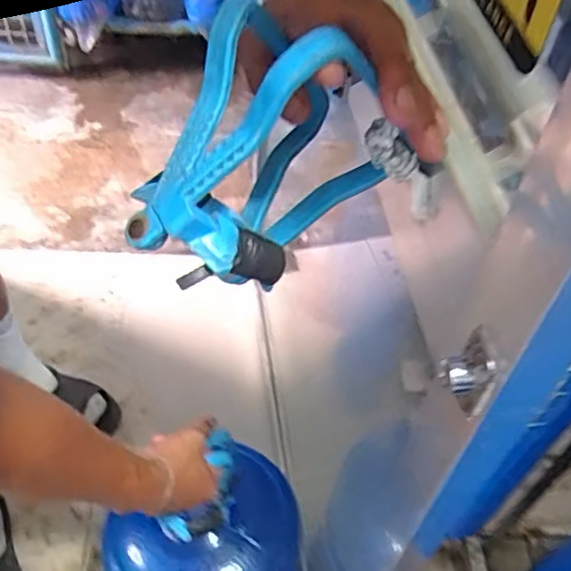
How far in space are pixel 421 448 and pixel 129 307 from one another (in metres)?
0.719

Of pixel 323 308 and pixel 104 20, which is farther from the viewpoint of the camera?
pixel 104 20

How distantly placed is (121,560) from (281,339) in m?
0.653

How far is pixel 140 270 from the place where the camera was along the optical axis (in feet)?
5.144

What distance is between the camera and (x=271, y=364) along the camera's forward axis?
134.7 centimetres

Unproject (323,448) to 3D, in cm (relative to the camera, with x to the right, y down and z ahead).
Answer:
(7.0, 30.4, 120.4)

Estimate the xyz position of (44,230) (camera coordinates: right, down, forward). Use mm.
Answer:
(-609, -140, 1624)

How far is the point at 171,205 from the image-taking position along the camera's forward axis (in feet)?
0.966

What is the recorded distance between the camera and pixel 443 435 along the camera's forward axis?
3.772 ft

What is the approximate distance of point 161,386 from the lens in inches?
52.92

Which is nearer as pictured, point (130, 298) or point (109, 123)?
point (130, 298)

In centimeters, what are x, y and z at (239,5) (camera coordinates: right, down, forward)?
(-2.1, -12.9, 29.5)

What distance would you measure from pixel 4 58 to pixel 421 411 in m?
1.613

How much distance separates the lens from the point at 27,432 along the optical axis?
0.437 meters

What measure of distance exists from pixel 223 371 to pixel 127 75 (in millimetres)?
1163

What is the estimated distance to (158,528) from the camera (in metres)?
0.791

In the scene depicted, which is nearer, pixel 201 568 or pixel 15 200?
pixel 201 568

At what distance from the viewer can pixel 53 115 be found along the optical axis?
75.32 inches

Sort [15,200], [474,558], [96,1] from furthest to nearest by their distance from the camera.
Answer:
[96,1]
[15,200]
[474,558]

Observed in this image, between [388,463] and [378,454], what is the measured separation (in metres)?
0.027

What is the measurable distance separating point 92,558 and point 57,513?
0.107 metres

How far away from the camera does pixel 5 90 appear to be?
1975 mm

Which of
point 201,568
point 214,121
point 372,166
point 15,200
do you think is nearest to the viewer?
point 214,121
